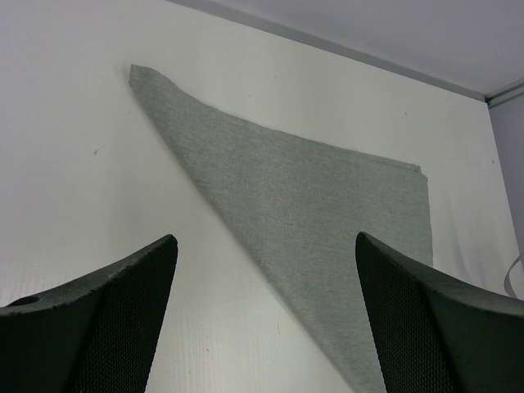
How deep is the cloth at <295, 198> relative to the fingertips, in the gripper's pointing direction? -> Something like 18.5 centimeters.
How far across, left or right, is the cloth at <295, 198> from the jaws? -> Just about 4.0 centimeters to the right.
